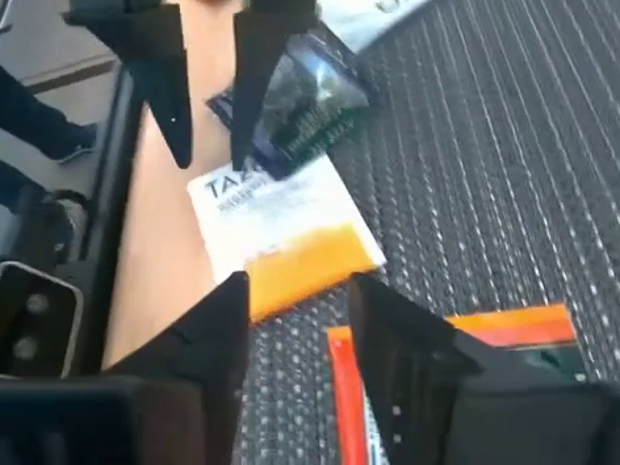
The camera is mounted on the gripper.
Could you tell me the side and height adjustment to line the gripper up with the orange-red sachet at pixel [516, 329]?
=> 72 mm right; 24 mm down.
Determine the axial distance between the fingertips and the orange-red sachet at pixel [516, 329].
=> 23 mm.
